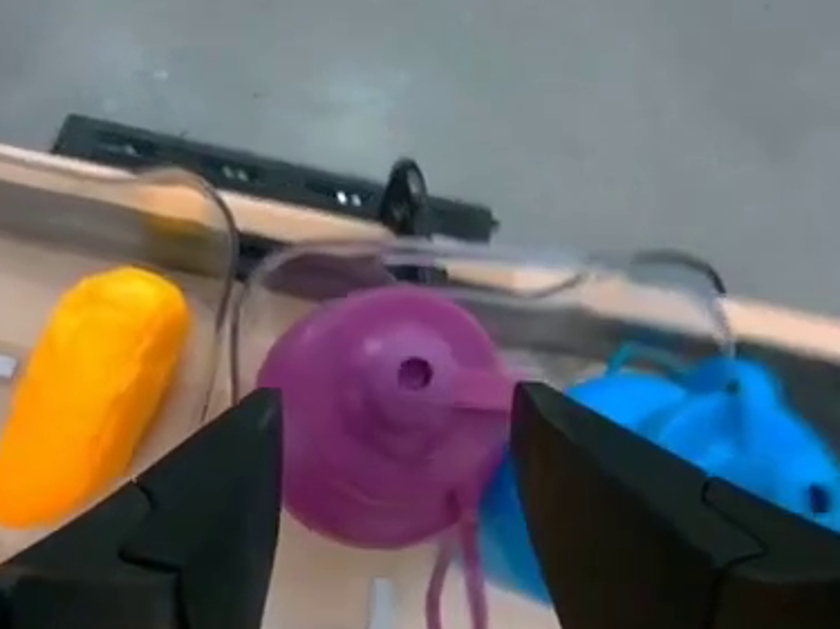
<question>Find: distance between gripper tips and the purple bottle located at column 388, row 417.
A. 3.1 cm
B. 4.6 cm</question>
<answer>A</answer>
